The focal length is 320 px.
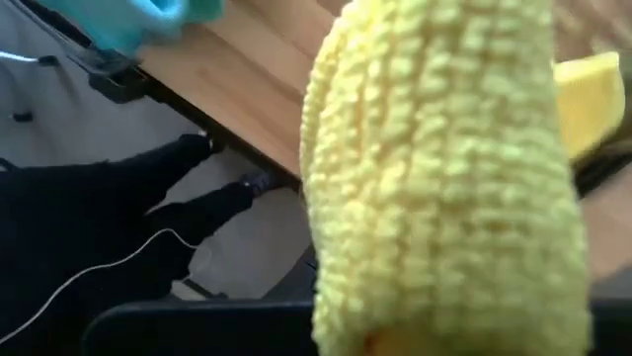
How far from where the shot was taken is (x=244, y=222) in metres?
1.542

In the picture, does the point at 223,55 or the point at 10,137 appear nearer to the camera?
the point at 223,55

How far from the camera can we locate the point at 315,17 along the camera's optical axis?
332 mm

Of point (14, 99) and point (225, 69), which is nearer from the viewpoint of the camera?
point (225, 69)

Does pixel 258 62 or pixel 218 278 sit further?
pixel 218 278

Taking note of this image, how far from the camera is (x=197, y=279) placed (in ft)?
5.909

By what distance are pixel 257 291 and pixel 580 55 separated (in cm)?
170.9

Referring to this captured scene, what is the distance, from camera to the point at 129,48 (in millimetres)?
300

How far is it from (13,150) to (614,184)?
8.247ft

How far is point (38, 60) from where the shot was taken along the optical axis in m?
1.449

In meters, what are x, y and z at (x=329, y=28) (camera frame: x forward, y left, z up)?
(0.333, -0.007, 0.156)

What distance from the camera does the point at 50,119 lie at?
1614 mm

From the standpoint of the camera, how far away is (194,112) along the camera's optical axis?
1.363 feet

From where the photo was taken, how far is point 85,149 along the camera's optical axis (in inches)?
64.73

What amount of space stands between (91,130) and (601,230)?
75.94 inches

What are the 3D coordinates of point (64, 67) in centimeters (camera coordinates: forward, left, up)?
(145.9, 118.6, 50.8)

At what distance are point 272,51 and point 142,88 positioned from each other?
0.177 metres

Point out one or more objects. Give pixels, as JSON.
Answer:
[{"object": "yellow towel", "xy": [443, 178]}]
